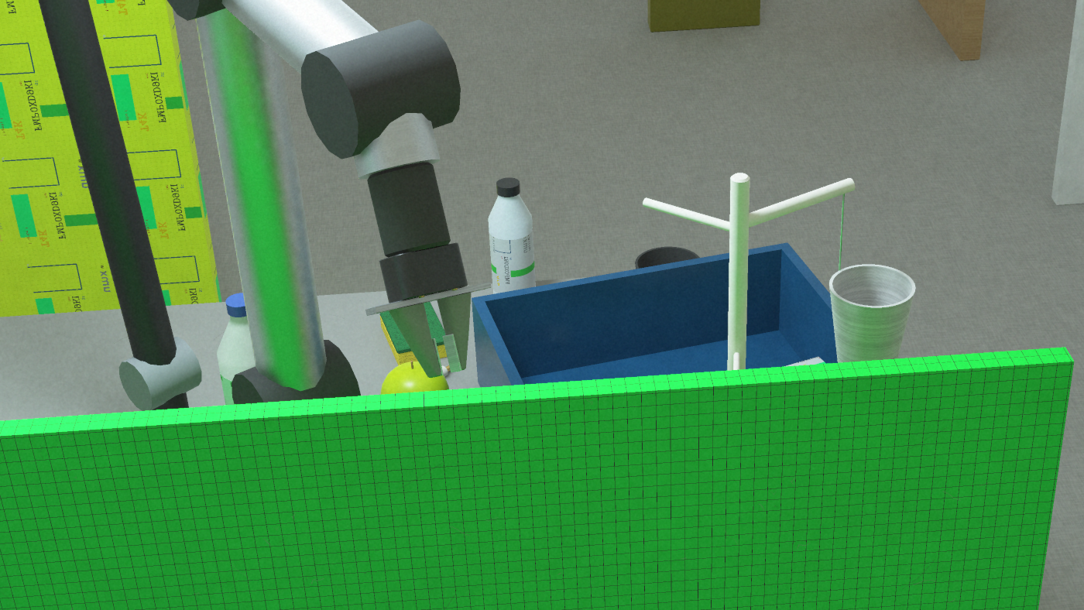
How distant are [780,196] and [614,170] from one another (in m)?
0.45

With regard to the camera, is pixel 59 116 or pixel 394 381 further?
pixel 59 116

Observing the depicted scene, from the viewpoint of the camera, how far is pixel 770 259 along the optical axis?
2.04m

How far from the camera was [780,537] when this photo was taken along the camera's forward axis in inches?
51.66

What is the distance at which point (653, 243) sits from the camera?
403.9 cm

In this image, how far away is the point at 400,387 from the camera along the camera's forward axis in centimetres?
191.3

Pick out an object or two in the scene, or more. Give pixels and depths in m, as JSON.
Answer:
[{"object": "bottle", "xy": [511, 239], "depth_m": 2.129}]

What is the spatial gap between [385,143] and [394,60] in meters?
0.07

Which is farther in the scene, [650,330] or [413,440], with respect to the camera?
[650,330]

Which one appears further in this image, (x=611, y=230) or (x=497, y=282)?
(x=611, y=230)

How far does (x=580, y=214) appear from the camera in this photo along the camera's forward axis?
13.730ft

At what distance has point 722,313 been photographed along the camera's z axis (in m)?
2.06

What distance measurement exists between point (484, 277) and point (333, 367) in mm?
2239

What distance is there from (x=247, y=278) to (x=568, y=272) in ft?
7.68

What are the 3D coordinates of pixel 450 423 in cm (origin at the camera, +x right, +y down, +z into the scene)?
(-6.8, 8.8, 123.7)

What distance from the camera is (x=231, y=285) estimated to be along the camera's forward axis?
155.78 inches

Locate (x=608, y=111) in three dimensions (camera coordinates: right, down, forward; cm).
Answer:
(18.9, -54.8, 470.3)

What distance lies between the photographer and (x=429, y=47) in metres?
1.39
